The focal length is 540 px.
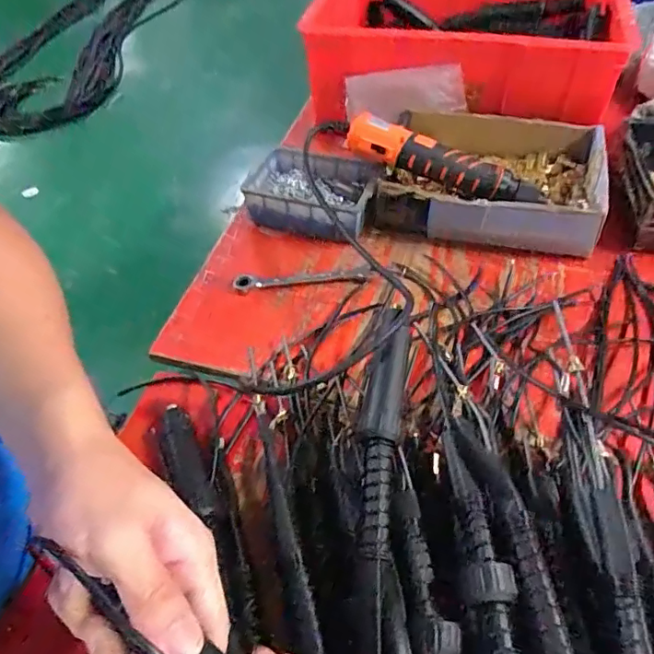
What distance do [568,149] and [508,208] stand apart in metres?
0.169

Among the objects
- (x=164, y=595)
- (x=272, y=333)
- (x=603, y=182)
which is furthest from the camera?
(x=603, y=182)

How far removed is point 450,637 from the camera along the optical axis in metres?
0.294

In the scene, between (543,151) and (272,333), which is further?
(543,151)

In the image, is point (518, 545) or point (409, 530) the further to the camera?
point (409, 530)

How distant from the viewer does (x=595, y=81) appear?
0.642m

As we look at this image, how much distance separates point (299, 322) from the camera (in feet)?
1.798

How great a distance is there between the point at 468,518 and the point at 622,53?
55.0 cm

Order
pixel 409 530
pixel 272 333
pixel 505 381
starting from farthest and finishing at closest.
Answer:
pixel 272 333 → pixel 505 381 → pixel 409 530

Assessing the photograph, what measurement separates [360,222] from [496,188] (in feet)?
0.502

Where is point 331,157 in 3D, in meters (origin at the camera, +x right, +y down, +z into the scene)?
(0.005, -0.205, 0.647)

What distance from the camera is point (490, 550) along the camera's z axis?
1.025 feet

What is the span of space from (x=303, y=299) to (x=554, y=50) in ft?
1.354

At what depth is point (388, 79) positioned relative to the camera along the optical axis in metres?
0.679

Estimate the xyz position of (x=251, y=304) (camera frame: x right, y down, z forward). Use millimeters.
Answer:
(-82, -24, 577)

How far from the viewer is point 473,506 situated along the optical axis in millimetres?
333

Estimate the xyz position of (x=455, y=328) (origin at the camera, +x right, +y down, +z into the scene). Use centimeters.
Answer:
(12.4, 0.1, 51.6)

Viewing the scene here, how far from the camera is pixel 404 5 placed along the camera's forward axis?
0.890 metres

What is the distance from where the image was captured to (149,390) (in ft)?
1.681

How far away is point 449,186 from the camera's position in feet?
1.998

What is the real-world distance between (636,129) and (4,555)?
787mm

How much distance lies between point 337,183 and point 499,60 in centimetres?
26.0

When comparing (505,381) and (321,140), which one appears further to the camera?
(321,140)
